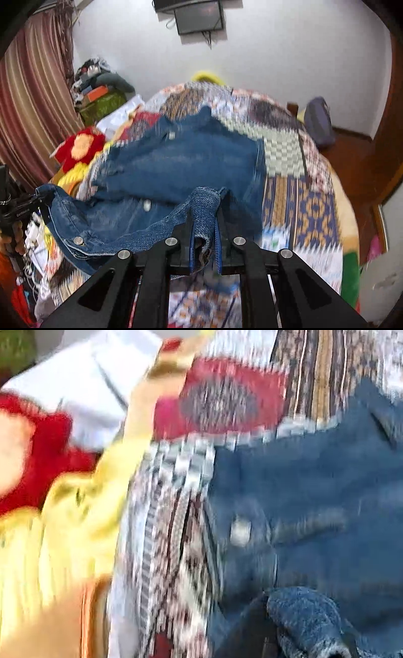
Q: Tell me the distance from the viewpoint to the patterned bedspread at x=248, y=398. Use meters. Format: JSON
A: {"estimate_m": 0.555}
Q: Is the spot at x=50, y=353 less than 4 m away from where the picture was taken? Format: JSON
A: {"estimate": true}
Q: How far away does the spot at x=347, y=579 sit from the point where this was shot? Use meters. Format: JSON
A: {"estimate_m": 0.276}
